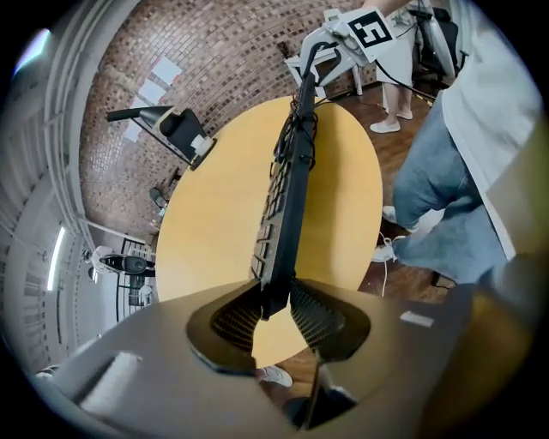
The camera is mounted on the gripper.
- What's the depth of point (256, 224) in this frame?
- 240 mm
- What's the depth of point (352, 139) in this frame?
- 193 mm
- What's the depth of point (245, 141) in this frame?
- 397 mm
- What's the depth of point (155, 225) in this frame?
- 2770 mm
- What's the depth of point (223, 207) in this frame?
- 322 mm
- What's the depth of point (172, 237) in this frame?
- 474 mm
